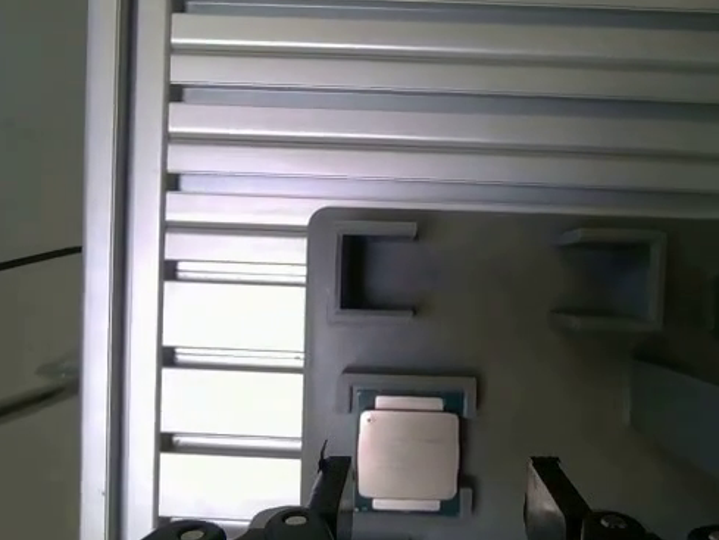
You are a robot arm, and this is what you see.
Query: Depth reading at the slatted metal table at (484, 89) (centimetres)?
Result: 26.0cm
Query: As seen in the photo, which lies farther from the camera: pixel (74, 487) or pixel (227, 255)?
Result: pixel (74, 487)
Query: I'd like the distance from the camera to pixel (266, 265). I need it in centimetres.
Result: 26.7cm
